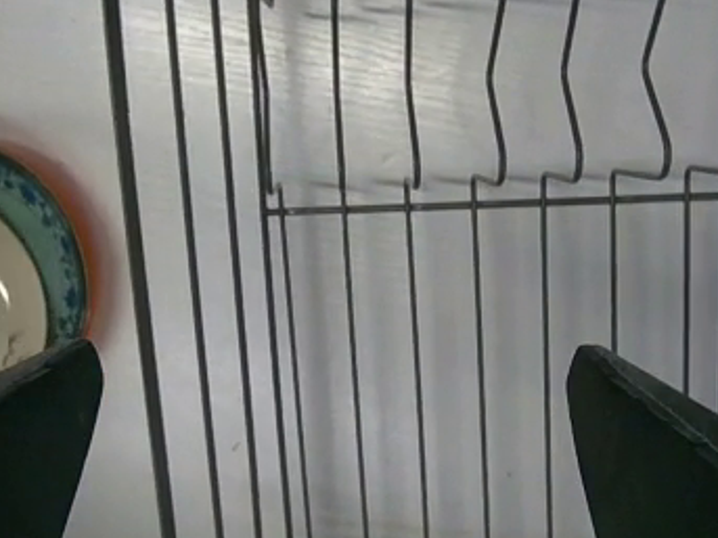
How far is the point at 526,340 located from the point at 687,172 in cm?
10.4

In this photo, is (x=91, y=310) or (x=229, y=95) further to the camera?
(x=91, y=310)

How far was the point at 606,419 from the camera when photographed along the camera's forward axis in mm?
128

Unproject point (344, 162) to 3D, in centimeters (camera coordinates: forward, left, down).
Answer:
(39.1, 0.7, -5.0)

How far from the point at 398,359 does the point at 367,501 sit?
8.0 centimetres

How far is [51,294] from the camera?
443 mm

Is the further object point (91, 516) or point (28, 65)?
point (91, 516)

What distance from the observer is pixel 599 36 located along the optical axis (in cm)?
35.2

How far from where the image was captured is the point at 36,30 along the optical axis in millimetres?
422

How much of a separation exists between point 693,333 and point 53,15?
0.35 m

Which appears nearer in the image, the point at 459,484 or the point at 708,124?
the point at 708,124

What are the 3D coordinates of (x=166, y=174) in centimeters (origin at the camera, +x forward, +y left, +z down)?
(41.8, 9.8, -4.8)

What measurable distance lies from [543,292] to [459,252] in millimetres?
43

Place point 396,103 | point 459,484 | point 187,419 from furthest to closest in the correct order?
point 187,419 → point 459,484 → point 396,103

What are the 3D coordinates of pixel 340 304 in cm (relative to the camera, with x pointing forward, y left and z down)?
(40.8, 0.9, 1.8)

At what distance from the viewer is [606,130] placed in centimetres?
35.9

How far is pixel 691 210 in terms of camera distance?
35.8 cm

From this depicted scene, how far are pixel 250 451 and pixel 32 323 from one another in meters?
0.14

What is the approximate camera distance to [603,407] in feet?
0.42

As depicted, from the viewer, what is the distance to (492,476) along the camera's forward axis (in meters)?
0.41

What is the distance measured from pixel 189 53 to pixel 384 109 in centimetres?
10.2

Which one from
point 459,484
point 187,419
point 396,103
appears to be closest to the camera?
point 396,103

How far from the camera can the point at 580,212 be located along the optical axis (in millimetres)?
370
